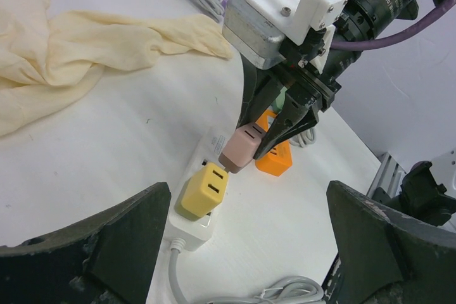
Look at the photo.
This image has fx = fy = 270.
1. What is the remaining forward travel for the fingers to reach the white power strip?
3.0 cm
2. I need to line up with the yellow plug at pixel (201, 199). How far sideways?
left 4.2 cm
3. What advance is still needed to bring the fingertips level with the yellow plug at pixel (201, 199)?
4.3 cm
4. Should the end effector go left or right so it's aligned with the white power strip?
left
